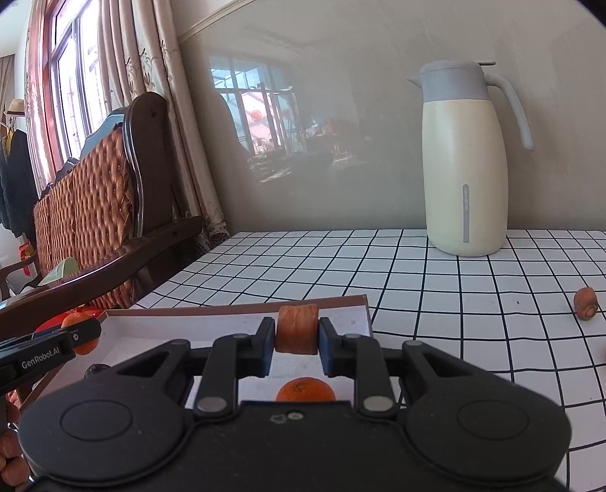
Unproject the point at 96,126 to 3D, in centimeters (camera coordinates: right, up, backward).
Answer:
(-101.6, 66.6, -106.0)

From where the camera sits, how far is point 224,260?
0.519 metres

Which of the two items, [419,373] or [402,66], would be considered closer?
[419,373]

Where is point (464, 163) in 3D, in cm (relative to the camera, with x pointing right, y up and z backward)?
(21.4, 11.9, -29.9)

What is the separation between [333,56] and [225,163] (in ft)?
1.161

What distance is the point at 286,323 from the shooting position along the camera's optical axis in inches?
4.98

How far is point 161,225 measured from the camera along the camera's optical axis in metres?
0.597

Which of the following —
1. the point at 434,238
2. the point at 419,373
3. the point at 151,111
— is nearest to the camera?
the point at 419,373

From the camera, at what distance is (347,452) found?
4.3cm

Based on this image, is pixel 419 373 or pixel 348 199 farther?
pixel 348 199

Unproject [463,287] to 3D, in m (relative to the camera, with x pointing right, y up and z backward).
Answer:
(0.197, -0.036, -0.293)

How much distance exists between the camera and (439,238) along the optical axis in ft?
1.216

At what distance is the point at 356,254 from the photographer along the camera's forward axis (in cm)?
43.4

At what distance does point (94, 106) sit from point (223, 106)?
104.9 centimetres

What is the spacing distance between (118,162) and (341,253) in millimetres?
550

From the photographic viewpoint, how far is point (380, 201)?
516 millimetres

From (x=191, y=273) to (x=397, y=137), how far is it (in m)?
0.447

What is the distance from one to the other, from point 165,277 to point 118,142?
1.154ft

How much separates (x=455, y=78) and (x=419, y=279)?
267mm

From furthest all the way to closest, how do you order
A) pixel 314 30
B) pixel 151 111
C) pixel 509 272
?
1. pixel 151 111
2. pixel 314 30
3. pixel 509 272

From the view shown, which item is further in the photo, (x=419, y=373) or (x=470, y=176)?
(x=470, y=176)

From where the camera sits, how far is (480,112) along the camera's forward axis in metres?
0.268

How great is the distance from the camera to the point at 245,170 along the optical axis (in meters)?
0.626
